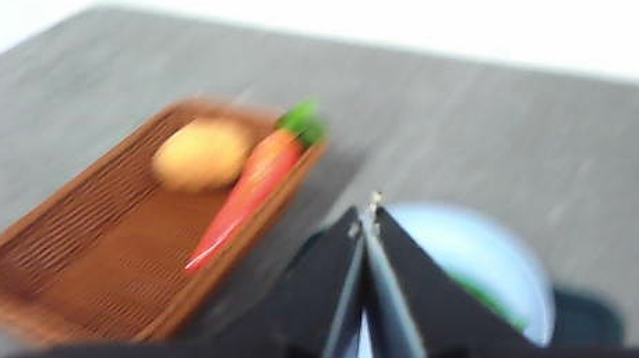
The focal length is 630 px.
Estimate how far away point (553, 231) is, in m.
0.564
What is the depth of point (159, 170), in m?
0.615
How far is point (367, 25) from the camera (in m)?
0.877
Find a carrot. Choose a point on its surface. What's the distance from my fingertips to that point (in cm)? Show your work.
Where the fingertips would meet: at (370, 251), depth ≈ 12.3 cm
Carrot: at (275, 155), depth ≈ 56.3 cm
Forward = object depth - fingertip depth = 56.3 - 12.3 = 44.0 cm
Right of the fingertips ≈ -8.2 cm
Down from the fingertips ≈ 1.9 cm
Straight-line distance = sqrt(forward^2 + right^2 + down^2) = sqrt(44.0^2 + (-8.2)^2 + 1.9^2) = 44.8 cm
